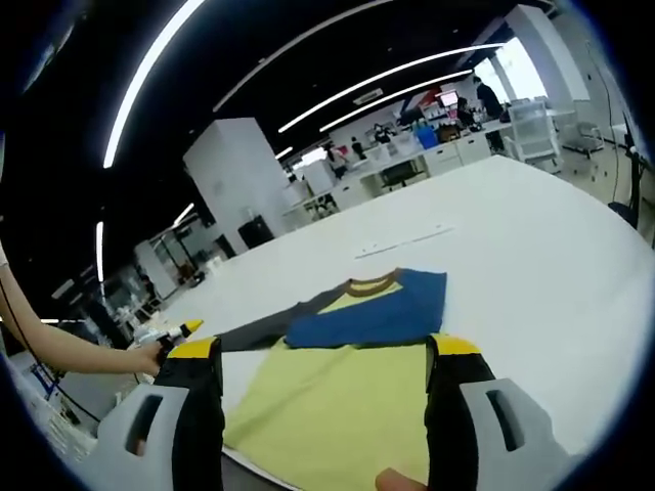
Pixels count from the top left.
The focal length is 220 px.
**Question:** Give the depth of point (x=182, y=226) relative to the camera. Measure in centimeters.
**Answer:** 608.3 centimeters

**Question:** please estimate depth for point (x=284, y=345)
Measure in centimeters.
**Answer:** 41.0 centimeters

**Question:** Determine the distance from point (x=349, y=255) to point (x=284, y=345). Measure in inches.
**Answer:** 13.7 inches

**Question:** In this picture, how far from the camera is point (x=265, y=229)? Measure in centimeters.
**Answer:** 300.3 centimeters

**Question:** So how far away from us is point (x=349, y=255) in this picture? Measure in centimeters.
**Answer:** 66.1 centimeters

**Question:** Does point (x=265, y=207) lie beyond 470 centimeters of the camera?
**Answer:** nope

